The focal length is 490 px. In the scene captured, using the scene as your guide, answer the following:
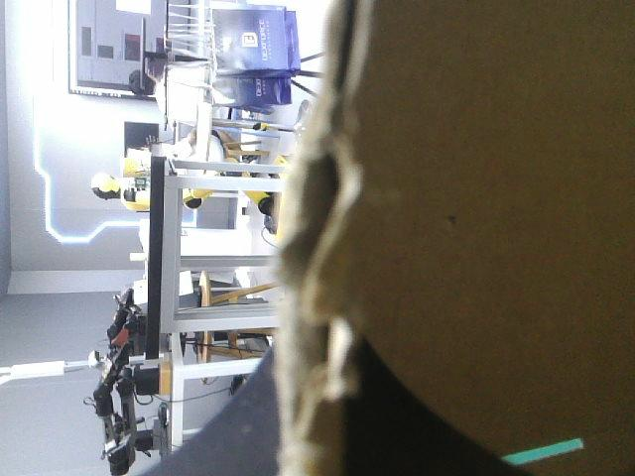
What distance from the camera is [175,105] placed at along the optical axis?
413.8 cm

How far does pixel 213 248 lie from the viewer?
16.669 feet

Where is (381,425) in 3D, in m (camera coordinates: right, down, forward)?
(0.010, 0.030, 0.069)

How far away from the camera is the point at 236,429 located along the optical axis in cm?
6.9

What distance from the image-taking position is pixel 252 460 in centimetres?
6.1

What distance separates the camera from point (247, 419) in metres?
0.072

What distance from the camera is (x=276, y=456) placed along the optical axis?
0.062 m

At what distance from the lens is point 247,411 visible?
0.075 meters

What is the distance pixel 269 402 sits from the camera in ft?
0.253

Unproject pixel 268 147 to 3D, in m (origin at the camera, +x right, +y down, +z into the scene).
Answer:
(-0.452, -0.669, 4.945)

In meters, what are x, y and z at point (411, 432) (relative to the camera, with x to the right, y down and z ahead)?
(0.013, 0.030, 0.067)

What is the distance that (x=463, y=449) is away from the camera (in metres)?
0.062
